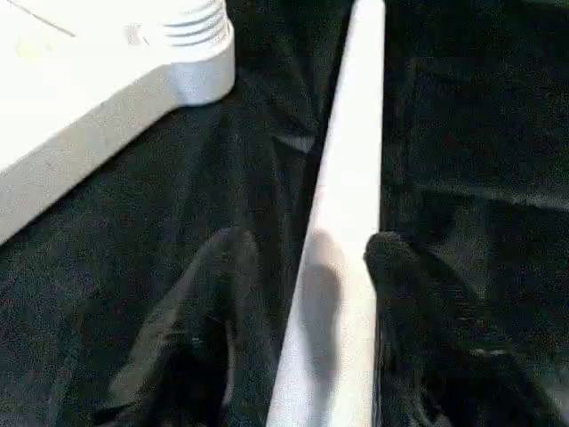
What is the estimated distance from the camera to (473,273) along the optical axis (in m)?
0.178

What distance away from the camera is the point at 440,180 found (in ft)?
0.697

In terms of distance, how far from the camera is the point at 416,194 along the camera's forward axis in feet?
0.676

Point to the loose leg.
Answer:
[350,178]
